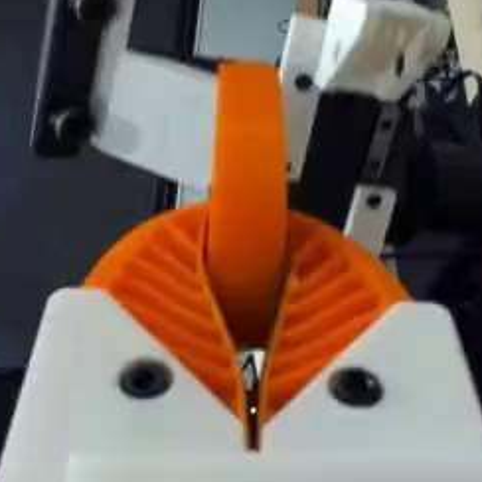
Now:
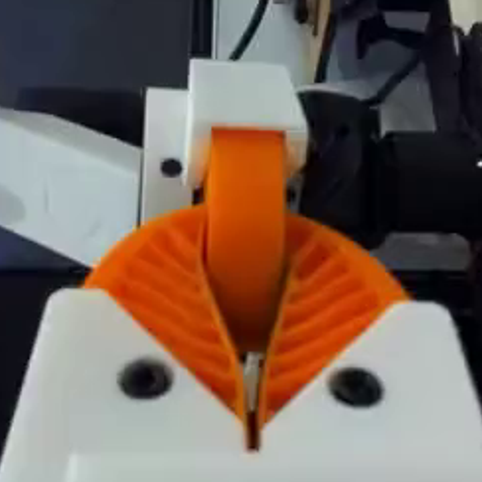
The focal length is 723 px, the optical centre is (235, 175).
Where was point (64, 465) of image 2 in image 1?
on the gripper
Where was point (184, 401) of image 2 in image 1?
on the gripper
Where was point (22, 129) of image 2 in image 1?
moved
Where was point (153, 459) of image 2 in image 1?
on the gripper
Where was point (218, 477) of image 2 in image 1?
on the gripper
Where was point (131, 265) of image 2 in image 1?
on the gripper
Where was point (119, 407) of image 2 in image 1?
on the gripper
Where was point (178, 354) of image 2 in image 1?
on the gripper
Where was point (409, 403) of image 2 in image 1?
on the gripper
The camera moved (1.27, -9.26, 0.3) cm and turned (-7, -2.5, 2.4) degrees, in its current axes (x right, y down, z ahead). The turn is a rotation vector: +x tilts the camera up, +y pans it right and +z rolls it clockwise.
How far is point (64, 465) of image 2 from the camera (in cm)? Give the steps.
Same point in image 1: it moves with the camera, so can't triangulate
Depth ≈ 9.7 cm
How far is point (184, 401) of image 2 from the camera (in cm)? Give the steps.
Same point in image 1: it moves with the camera, so can't triangulate
Depth ≈ 10.8 cm
